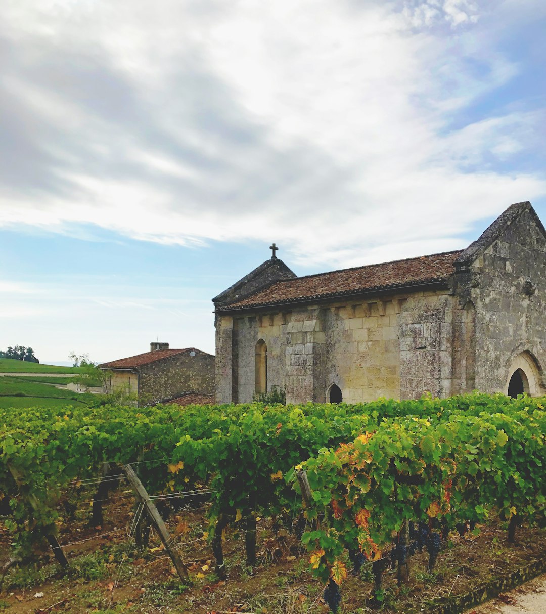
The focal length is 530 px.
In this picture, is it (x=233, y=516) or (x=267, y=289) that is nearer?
(x=233, y=516)

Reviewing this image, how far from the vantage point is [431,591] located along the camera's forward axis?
5918mm

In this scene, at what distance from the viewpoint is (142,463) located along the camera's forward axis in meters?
7.95

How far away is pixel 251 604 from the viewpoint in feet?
18.5

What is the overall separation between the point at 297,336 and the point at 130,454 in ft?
33.3

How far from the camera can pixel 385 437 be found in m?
5.46

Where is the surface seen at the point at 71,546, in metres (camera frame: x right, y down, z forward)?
(-3.02, 3.59, 7.90)

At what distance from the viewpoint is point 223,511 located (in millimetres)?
6824

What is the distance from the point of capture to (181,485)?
7820 millimetres

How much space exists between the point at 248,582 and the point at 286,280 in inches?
678

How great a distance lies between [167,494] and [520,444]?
17.2 ft

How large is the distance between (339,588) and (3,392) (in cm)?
3250

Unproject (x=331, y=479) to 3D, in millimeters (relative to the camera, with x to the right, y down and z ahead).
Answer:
(563, 1650, 5039)

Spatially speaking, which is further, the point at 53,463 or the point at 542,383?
the point at 542,383

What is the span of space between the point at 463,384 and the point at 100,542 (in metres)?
9.58

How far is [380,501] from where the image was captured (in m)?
5.50

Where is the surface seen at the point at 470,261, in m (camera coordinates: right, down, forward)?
(5.13, -1.19, 13.66)

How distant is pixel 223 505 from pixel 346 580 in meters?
1.75

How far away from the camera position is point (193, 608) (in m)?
5.77

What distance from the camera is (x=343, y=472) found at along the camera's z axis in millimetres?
5113

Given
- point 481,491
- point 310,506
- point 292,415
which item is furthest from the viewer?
point 292,415

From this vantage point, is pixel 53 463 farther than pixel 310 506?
Yes

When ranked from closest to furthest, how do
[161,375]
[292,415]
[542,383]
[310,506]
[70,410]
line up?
[310,506] → [292,415] → [70,410] → [542,383] → [161,375]
